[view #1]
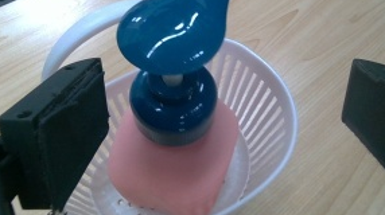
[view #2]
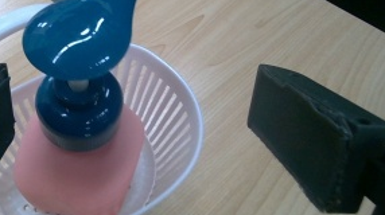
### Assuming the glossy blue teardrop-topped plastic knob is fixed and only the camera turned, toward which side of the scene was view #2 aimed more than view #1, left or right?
right

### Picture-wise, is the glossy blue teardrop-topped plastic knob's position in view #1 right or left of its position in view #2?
right

